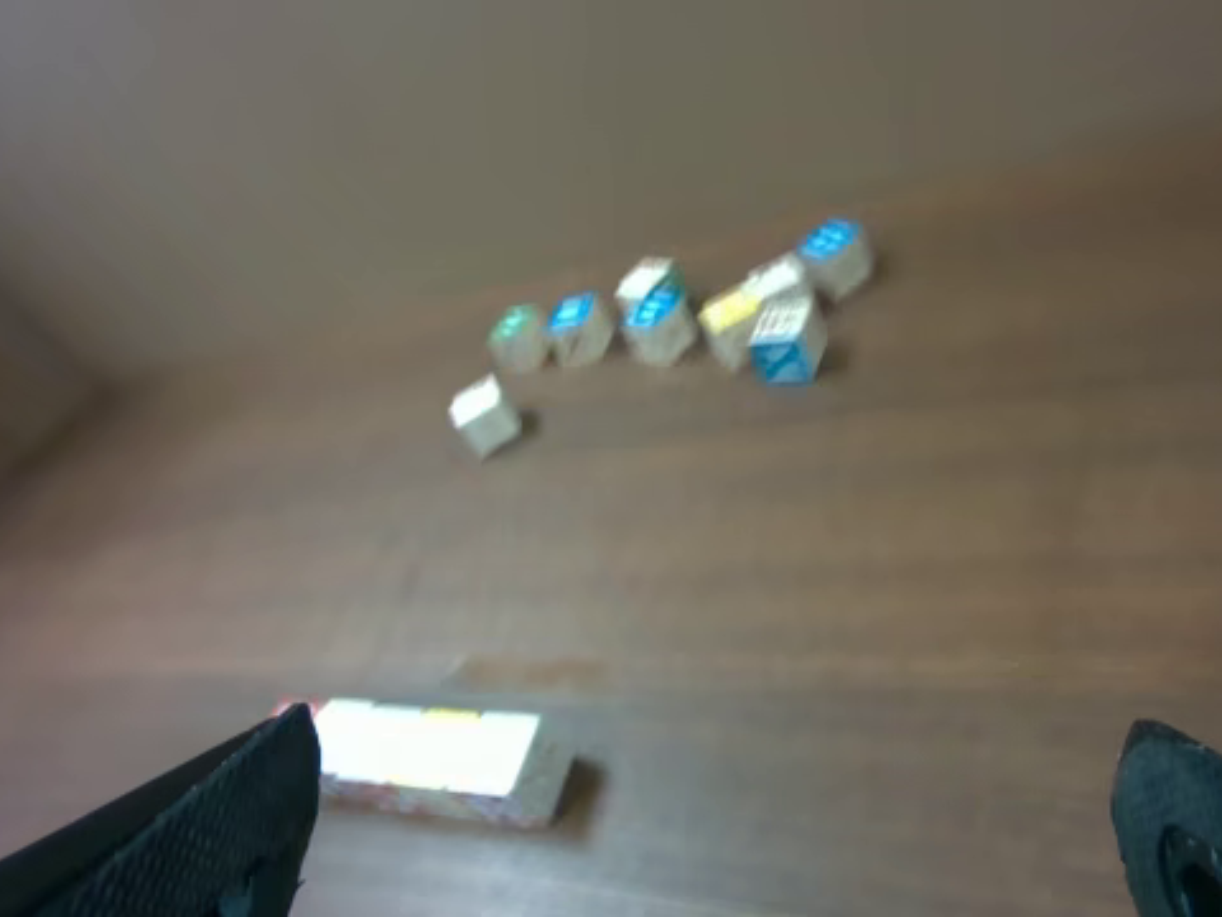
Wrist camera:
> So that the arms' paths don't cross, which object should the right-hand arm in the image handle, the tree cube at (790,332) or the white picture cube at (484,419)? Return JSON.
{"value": "the tree cube"}
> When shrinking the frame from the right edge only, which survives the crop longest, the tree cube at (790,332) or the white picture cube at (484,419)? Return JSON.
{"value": "the white picture cube"}
